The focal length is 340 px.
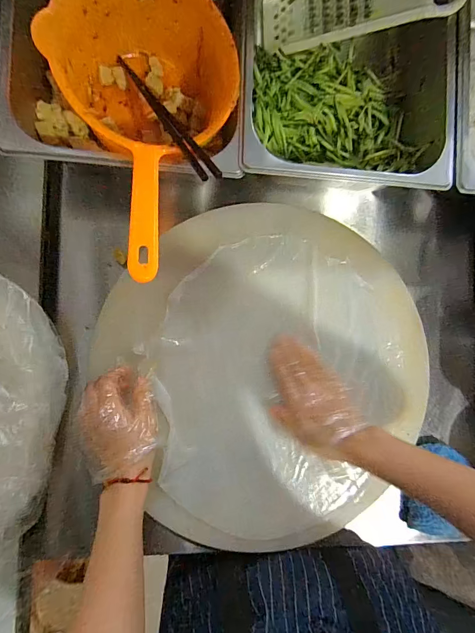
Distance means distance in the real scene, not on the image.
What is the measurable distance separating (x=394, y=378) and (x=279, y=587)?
0.297m

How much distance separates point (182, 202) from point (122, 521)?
0.433m

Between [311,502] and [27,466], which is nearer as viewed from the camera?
[27,466]

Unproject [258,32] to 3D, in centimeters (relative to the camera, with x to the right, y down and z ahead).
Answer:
(3.0, -40.0, 47.4)

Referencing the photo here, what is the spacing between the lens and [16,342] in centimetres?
38.0

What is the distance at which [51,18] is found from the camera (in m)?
0.321

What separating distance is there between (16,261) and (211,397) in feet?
0.959

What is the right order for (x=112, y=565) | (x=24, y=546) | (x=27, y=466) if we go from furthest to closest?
(x=24, y=546) → (x=27, y=466) → (x=112, y=565)

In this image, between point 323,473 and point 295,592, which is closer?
point 295,592

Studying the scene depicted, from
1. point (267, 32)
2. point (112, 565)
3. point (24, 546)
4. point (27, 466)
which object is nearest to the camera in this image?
point (112, 565)

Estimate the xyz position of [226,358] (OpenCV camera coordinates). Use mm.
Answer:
(-16, 56, 456)

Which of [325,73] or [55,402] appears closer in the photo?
[55,402]

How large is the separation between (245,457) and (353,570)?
0.617 feet

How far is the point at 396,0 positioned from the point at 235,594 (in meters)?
0.748

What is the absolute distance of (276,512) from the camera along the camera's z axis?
1.517 feet

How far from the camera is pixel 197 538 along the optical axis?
0.444 meters

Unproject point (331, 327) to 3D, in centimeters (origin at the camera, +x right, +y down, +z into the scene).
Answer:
(13.2, 1.5, 47.6)

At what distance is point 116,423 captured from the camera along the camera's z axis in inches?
14.61

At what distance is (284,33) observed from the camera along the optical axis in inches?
18.12

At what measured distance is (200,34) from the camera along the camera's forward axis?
1.258 ft

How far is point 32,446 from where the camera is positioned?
37.7 centimetres

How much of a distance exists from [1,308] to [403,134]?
56.5 centimetres

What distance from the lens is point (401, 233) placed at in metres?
0.590
